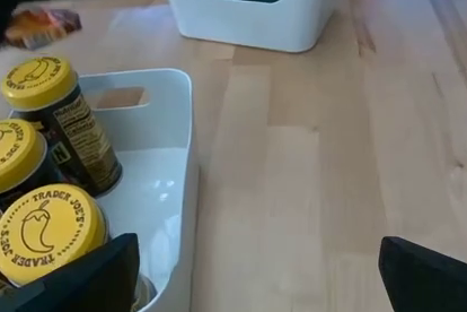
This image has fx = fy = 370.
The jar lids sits one hundred one millimetres from the gripper's fingertips.
